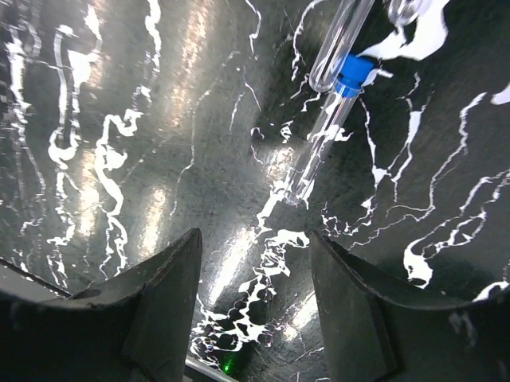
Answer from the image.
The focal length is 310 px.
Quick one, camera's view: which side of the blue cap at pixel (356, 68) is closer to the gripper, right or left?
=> Left.
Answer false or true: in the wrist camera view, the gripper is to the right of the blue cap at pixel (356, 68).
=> False.
